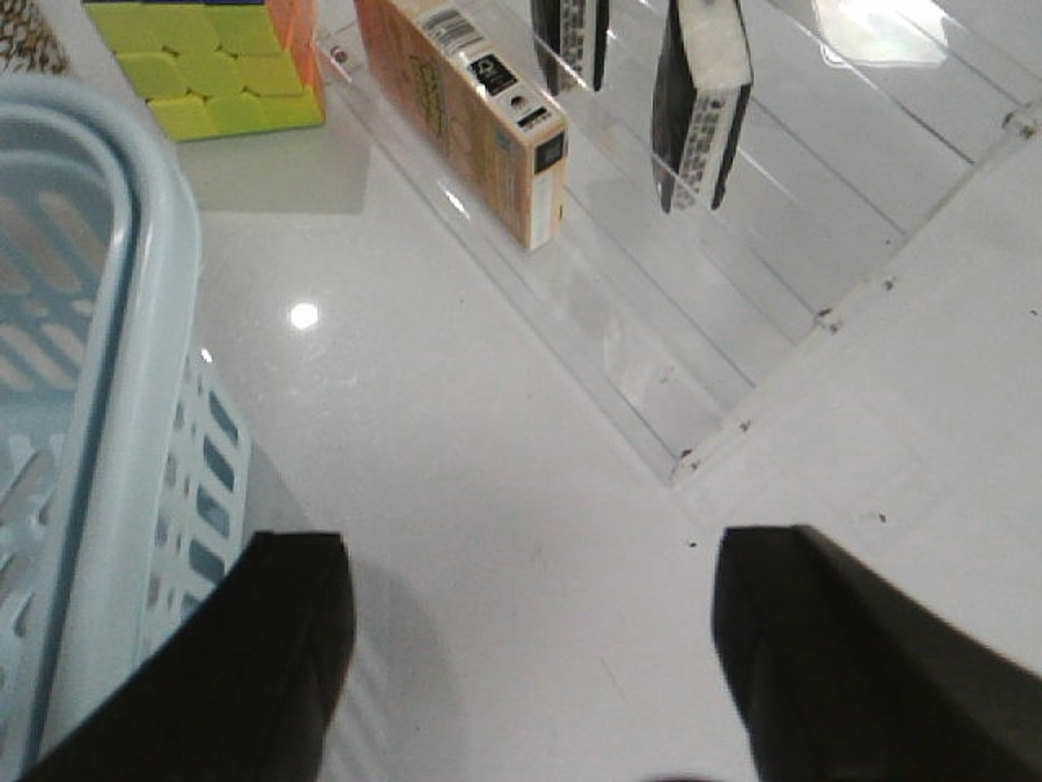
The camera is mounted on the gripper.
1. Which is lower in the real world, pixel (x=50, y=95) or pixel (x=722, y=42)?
Pixel (x=722, y=42).
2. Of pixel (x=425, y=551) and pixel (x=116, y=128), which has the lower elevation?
Pixel (x=425, y=551).
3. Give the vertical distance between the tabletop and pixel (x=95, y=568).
18.4 centimetres.
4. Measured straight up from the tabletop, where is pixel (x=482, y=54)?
8.8 centimetres.
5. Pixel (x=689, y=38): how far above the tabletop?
15.0 centimetres.
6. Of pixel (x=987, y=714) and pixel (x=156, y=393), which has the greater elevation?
Pixel (x=987, y=714).
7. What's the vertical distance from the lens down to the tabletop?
36.6 centimetres.
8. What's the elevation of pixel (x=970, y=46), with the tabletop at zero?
0.0 centimetres.
